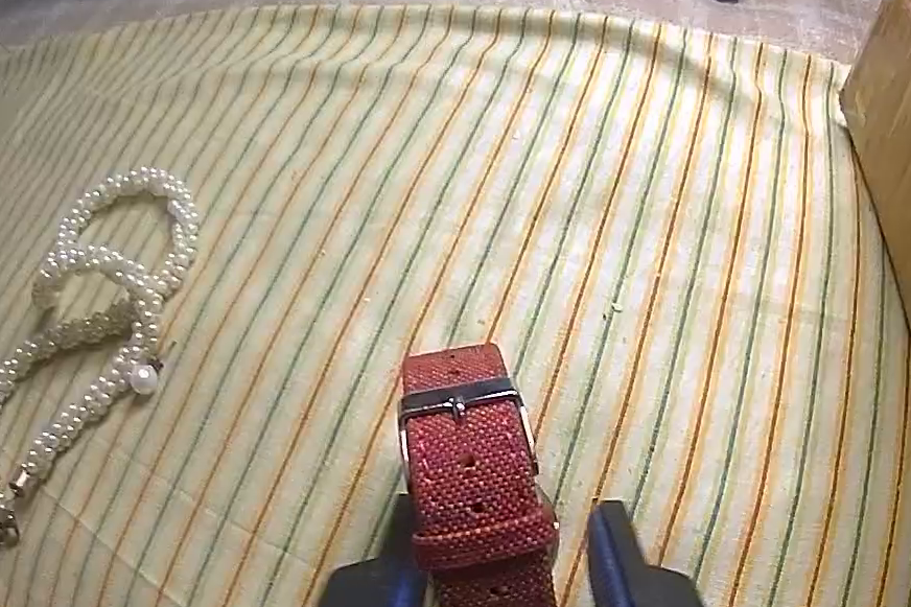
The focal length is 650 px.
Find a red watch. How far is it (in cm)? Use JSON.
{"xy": [486, 531], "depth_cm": 9.1}
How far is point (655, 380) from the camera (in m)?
0.155
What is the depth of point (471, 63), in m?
0.208
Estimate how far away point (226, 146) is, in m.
0.202
